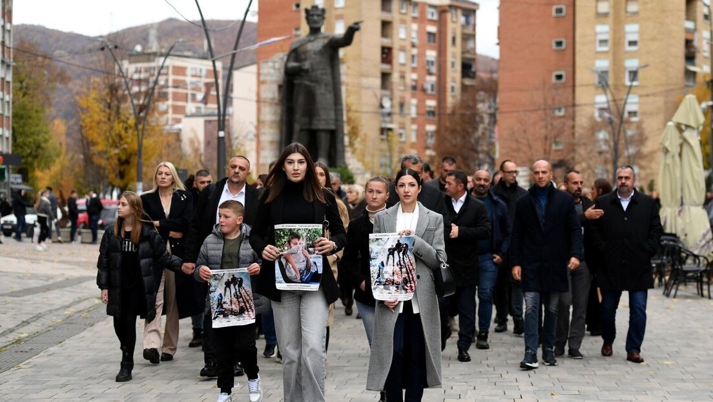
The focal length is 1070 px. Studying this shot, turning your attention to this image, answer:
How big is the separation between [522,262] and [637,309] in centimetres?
141

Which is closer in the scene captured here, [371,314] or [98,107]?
[371,314]

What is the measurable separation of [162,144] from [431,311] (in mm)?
61637

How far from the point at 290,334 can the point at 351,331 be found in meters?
6.19

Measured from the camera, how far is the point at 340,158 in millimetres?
30906

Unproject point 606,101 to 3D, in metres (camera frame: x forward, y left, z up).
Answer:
(73.25, -17.12, 6.84)

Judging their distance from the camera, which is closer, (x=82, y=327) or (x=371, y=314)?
(x=371, y=314)

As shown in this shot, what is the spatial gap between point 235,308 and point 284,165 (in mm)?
1388

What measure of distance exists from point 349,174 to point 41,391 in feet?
74.9

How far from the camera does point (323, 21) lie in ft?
101

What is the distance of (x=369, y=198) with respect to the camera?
838 centimetres

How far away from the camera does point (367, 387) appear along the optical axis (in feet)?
24.3

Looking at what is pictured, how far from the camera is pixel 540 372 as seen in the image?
1034cm

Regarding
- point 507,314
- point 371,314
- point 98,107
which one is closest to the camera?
point 371,314

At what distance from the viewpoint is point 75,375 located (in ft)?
33.0

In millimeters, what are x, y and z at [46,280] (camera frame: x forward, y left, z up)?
(20453, 5942, -1527)

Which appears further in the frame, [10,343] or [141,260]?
[10,343]

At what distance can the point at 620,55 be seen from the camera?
242 ft

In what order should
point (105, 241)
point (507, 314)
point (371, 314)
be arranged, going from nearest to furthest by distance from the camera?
point (371, 314) → point (105, 241) → point (507, 314)

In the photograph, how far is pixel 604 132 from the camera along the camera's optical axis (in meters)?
68.8

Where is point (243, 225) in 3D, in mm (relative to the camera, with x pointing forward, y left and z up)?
(8867, 936, -206)

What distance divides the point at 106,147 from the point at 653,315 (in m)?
49.2

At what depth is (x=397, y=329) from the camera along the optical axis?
7.46 m
